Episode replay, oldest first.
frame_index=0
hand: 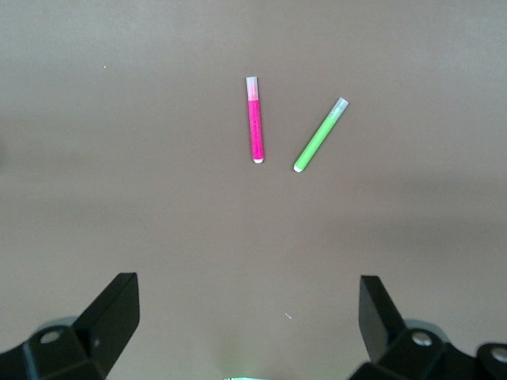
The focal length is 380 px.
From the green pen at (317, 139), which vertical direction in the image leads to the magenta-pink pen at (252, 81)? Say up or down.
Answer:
up
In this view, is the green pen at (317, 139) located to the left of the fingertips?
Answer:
No.
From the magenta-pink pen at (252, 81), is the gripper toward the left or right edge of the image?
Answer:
right
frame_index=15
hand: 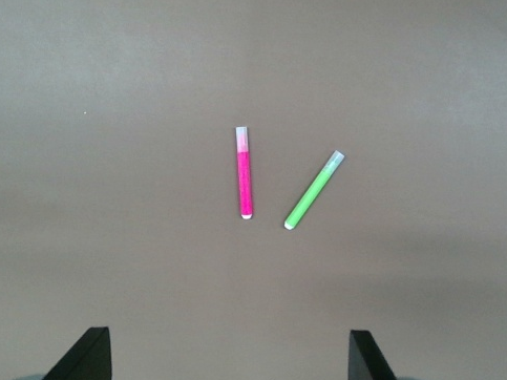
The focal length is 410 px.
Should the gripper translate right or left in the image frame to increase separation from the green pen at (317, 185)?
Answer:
left
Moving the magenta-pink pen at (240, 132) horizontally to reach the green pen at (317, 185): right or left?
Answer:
right
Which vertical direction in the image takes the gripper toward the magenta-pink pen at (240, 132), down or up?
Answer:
up
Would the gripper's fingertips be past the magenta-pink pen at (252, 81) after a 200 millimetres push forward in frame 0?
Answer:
No.
